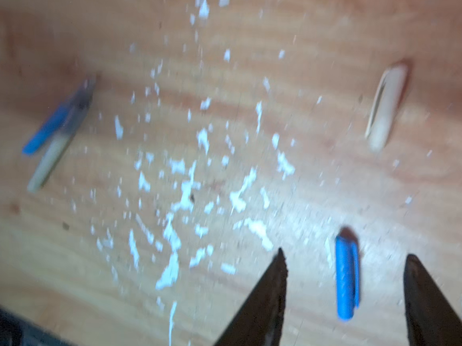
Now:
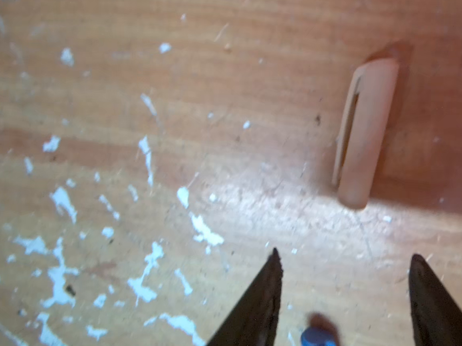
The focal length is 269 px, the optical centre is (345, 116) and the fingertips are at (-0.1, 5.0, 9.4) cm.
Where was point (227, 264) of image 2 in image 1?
[294, 186]
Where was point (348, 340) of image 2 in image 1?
[364, 248]
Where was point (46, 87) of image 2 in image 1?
[211, 70]
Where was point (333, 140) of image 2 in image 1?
[368, 111]
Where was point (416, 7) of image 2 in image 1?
[418, 42]
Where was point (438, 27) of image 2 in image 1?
[430, 53]
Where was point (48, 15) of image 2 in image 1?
[223, 33]
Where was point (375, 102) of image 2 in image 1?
[393, 89]
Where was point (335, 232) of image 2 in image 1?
[363, 170]
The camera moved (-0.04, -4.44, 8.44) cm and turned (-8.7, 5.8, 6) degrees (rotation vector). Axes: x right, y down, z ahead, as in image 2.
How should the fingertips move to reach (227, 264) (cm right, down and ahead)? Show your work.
Same point in image 1: (294, 186)
Lens distortion: small
Corrected for the turn = (294, 186) rotated by (8.7, -5.8, -6) degrees = (273, 151)
Disparity in y = 151 - 264 = -113 px
Pixels from centre = 151 - 116 = 35 px
Depth = (focal length · move down - pixels from centre · move ahead) / disparity = (269 · (-4.44) - 35 · 8.44) / (-113) = (-1194.36 - 295.4) / (-113) = -1489.76 / (-113) = 13.2 cm
Right of the camera ≈ -5.8 cm
Down from the camera ≈ 6.9 cm
Offset = (right, down, depth) - fingertips = (-5.8, 6.9, 13.2) - (-0.1, 5.0, 9.4) = (-5.7, 1.9, 3.8) cm
Would the fingertips close on that exact spot? no
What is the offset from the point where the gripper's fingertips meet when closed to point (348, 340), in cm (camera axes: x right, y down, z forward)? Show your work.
Same point in image 1: (364, 248)
Lens distortion: small
Corrected for the turn = (364, 248) rotated by (8.7, -5.8, -6) degrees = (347, 199)
Disparity in y = 199 - 340 = -141 px
Pixels from centre = 199 - 116 = 83 px
Depth = (focal length · move down - pixels from centre · move ahead) / disparity = (269 · (-4.44) - 83 · 8.44) / (-141) = (-1194.36 - 700.52) / (-141) = -1894.88 / (-141) = 13.4 cm
Right of the camera ≈ 0.2 cm
Down from the camera ≈ 10.5 cm
Offset = (right, down, depth) - fingertips = (0.2, 10.5, 13.4) - (-0.1, 5.0, 9.4) = (0.3, 5.5, 4.0) cm
Would the fingertips close on that exact spot? no
